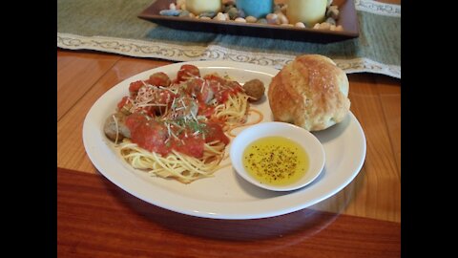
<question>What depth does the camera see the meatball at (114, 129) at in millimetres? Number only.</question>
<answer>567</answer>
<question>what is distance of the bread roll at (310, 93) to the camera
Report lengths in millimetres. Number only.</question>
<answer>555</answer>
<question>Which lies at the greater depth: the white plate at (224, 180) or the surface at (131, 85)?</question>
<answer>surface at (131, 85)</answer>
